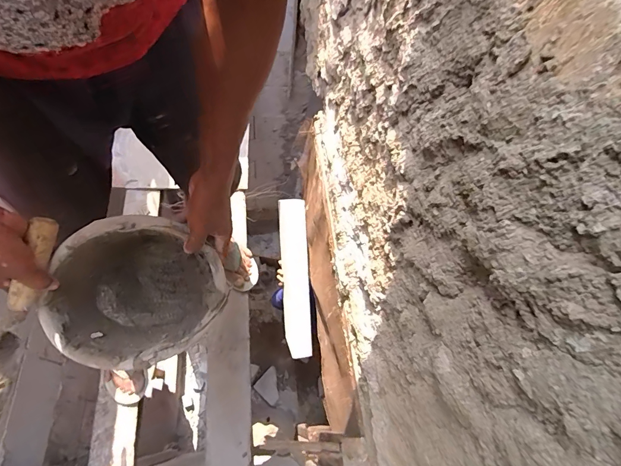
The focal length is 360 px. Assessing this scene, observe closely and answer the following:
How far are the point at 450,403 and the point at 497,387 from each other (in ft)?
0.287

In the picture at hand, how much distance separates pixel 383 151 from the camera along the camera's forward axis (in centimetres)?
65.6

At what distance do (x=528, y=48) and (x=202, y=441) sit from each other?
9.420 ft

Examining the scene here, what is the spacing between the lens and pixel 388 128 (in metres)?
0.618

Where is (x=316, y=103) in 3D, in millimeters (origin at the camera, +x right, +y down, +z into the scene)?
(25, -703, 1950)

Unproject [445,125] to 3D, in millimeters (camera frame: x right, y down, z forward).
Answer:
(152, -123, 423)

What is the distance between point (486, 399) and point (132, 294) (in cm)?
56.8

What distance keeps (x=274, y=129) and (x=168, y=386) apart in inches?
73.30

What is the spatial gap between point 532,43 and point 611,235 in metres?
0.172

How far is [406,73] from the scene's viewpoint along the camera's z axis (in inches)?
19.88

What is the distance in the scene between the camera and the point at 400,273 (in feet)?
1.916

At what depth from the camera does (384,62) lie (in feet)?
2.018

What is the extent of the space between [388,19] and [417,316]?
1.502ft

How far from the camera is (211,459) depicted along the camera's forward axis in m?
0.892

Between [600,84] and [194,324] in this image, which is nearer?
[600,84]

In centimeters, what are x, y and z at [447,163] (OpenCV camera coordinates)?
(15.9, -8.2, 43.7)

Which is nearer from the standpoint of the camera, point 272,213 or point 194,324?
point 194,324

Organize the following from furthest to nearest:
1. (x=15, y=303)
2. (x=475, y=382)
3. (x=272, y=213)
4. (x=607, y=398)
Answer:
(x=272, y=213) → (x=15, y=303) → (x=475, y=382) → (x=607, y=398)

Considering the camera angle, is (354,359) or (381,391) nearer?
(381,391)

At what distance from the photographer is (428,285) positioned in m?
0.484

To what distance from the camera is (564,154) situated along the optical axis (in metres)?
0.275

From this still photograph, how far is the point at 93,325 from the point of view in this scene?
0.559m

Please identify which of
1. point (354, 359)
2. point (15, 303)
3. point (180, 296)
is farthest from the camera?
point (354, 359)
